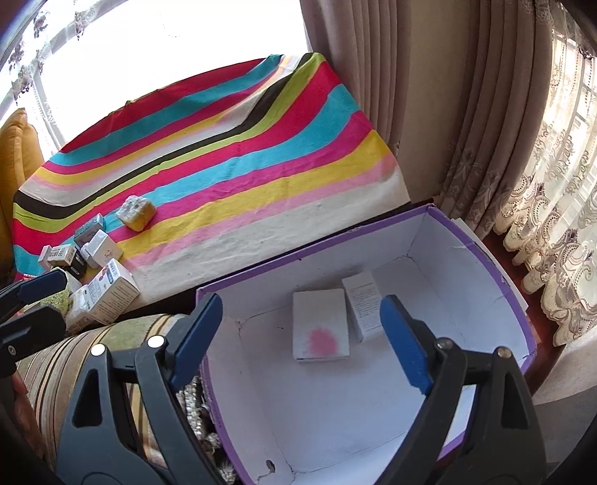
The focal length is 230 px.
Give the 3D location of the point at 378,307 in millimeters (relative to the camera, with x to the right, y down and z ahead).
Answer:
(93, 92, 261)

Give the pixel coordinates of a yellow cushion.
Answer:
(18, 149)

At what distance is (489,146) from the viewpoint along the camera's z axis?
54.7cm

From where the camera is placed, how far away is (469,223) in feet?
2.507

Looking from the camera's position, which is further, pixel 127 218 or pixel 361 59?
pixel 361 59

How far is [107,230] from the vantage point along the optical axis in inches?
11.68

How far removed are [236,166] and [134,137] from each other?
45.3 centimetres

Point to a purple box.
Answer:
(497, 283)

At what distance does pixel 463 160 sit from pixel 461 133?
0.363 ft

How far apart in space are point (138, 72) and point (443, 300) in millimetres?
982

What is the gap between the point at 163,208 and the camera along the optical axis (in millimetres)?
306

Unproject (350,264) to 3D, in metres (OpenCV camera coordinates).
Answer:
(0.062, 0.041, 0.291)

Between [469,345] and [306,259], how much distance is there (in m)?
0.267

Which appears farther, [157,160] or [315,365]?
[157,160]

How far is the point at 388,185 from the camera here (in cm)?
29.1

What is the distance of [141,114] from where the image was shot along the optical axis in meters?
0.489

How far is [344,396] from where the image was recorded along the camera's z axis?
223 mm

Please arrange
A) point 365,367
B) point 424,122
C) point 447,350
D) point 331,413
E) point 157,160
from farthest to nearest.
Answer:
point 424,122 → point 157,160 → point 365,367 → point 331,413 → point 447,350

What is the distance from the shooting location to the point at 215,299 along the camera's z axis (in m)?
0.103
